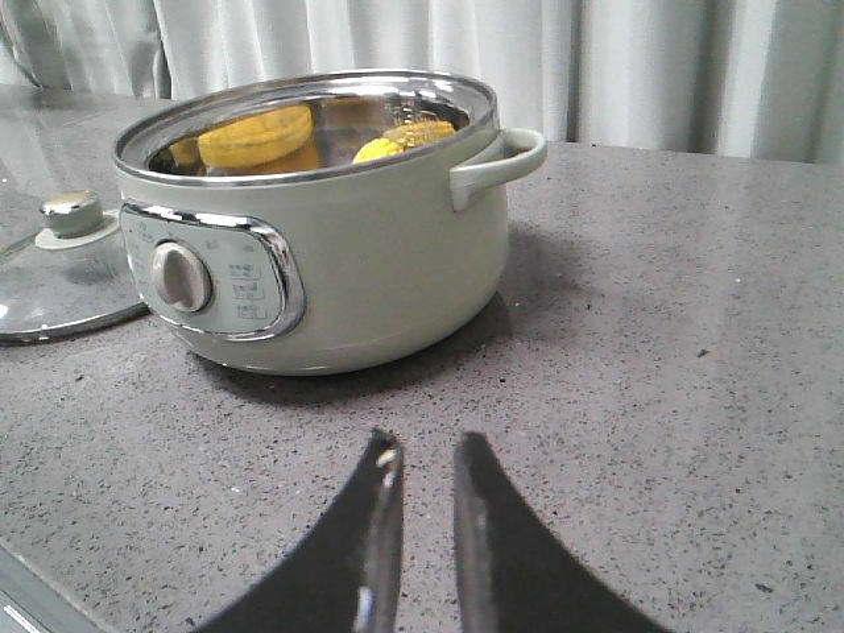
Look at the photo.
Operator: From this vantage point, how far off is the yellow corn located at (412,135)? Measure in cm. A rough figure will do.
Robot: 48
Operator: Report the depth value at the pot. Measure in cm. A rough figure will do.
Robot: 33
Operator: From this photo, how wide is the pot? Measure in cm. A rough figure will do.
Robot: 22
